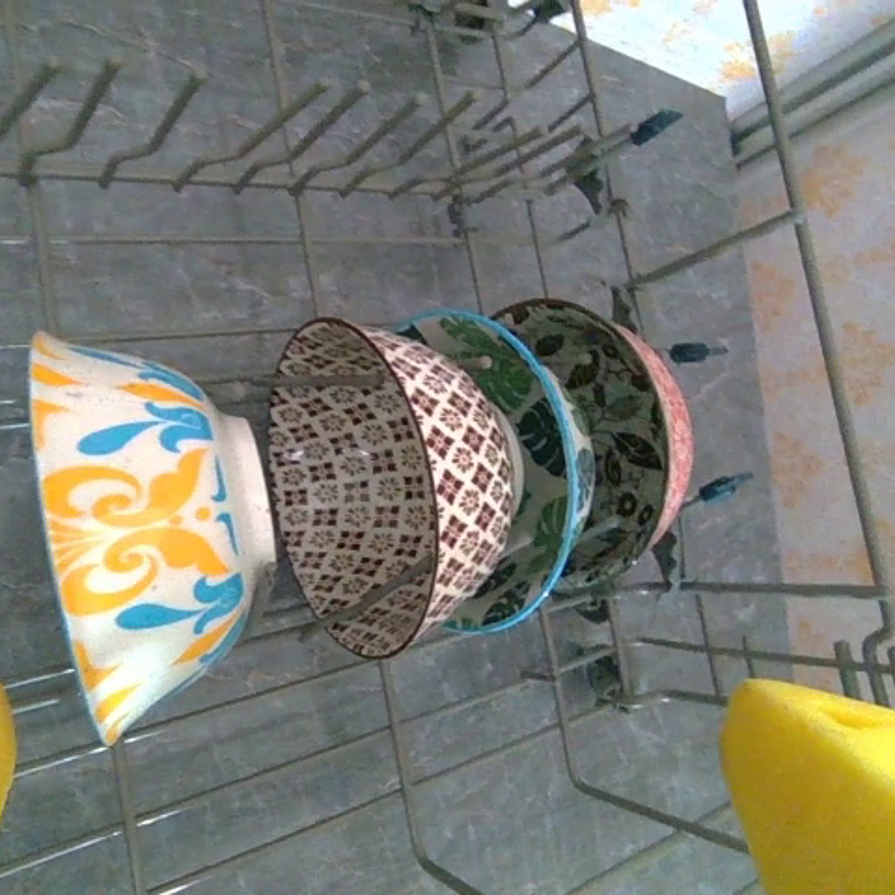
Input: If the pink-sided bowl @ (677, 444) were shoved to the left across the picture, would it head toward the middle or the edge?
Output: the middle
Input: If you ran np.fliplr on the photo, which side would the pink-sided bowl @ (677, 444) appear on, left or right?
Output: left
